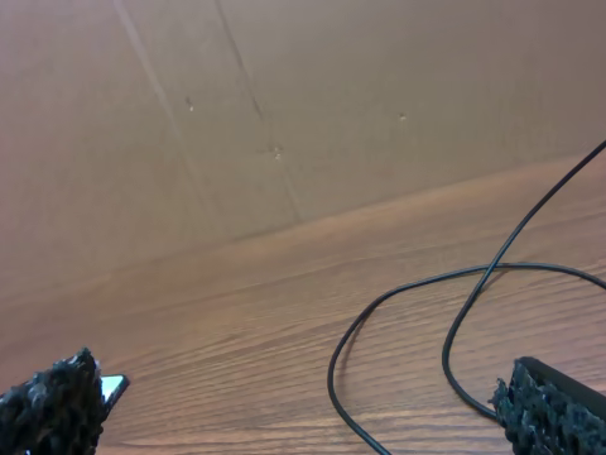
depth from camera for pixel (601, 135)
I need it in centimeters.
53.6 cm

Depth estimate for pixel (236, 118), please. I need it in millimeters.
612 mm

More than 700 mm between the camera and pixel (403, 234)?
no

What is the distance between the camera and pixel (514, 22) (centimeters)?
49.7 cm

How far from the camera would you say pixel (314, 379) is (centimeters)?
35.6 cm

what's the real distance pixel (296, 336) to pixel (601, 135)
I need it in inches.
19.1 in

